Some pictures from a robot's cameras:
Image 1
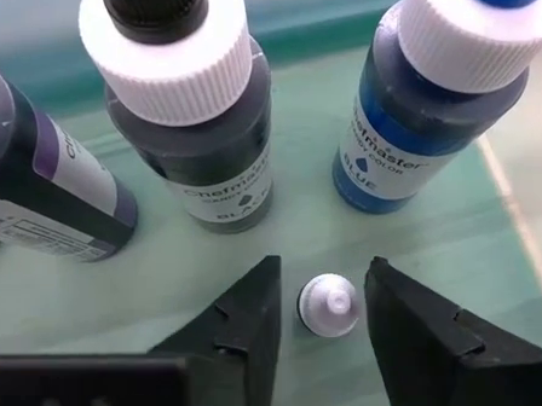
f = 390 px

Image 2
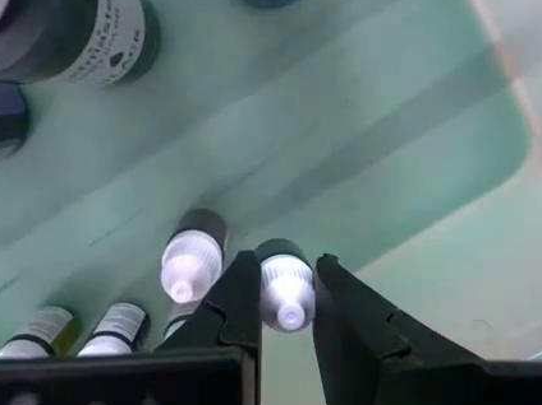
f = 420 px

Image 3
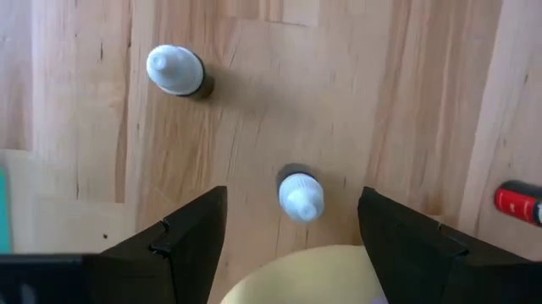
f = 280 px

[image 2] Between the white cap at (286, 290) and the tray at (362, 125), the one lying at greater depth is the tray.
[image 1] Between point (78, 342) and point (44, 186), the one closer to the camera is point (44, 186).
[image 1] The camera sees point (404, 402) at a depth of 3.1 inches.
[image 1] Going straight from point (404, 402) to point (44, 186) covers 3.7 inches.
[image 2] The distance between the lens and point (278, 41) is 5.4 inches.
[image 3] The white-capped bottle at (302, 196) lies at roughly 3.8 inches from the camera.
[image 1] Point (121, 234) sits 5.6 inches from the camera.
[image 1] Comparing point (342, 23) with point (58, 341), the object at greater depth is point (342, 23).
